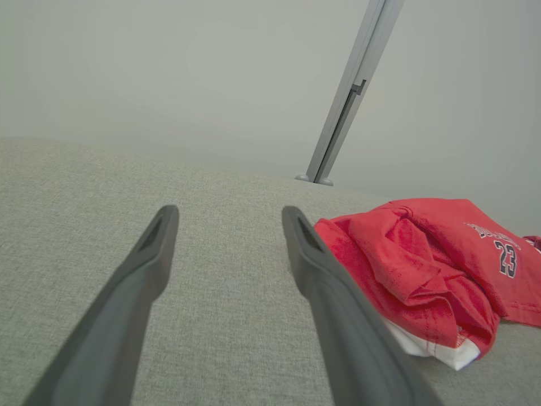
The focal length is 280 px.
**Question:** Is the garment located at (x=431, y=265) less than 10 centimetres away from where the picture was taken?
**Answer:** no

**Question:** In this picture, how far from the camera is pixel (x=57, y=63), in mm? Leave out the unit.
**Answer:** 563

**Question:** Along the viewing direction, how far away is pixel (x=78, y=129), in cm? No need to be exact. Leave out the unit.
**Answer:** 65

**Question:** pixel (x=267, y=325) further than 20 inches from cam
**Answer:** no

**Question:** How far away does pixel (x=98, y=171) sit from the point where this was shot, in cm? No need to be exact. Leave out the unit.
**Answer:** 33

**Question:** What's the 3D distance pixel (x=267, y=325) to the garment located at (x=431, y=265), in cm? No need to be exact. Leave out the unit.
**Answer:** 13

